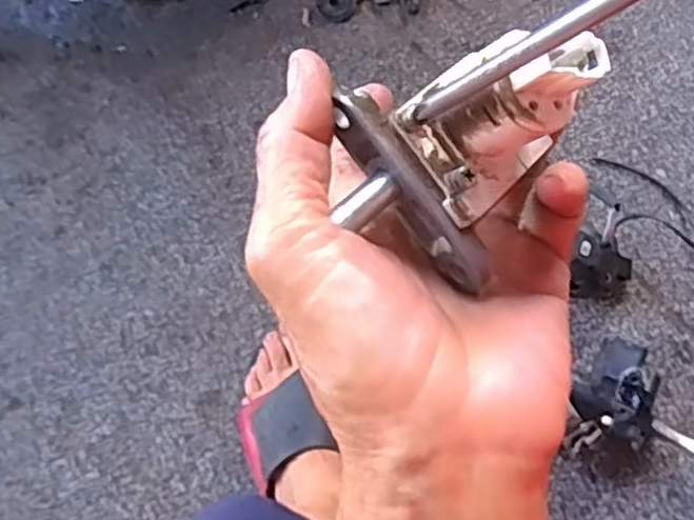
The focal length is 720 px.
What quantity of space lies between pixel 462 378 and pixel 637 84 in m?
0.598

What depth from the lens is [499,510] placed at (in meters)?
0.184

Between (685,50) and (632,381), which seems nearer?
(632,381)

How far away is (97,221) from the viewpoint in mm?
757

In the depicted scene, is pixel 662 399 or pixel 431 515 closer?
pixel 431 515

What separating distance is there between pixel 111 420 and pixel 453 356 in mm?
599

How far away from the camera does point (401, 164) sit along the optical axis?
208 millimetres

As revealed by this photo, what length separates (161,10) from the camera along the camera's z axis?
2.515ft

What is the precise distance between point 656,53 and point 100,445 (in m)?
0.643

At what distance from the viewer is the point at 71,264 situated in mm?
757

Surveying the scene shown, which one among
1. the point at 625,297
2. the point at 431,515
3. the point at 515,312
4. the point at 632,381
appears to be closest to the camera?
the point at 431,515

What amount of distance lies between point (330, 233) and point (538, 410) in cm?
7.0

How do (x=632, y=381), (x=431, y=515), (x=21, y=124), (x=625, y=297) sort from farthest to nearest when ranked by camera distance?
(x=21, y=124), (x=625, y=297), (x=632, y=381), (x=431, y=515)

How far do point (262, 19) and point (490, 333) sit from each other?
0.621 m

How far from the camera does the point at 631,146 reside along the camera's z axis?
2.225ft

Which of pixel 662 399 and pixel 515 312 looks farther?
pixel 662 399

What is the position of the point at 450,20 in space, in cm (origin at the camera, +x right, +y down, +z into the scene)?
(10.7, -25.0, 72.1)

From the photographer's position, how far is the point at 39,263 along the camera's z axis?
0.758 meters

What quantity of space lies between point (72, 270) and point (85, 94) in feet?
0.566

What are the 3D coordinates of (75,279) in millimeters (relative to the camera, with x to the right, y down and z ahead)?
(-245, 11, 755)

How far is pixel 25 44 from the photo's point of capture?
0.782 m

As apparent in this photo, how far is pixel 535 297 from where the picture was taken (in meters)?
0.222

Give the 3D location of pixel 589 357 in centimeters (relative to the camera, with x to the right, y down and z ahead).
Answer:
(22.5, 8.9, 65.8)
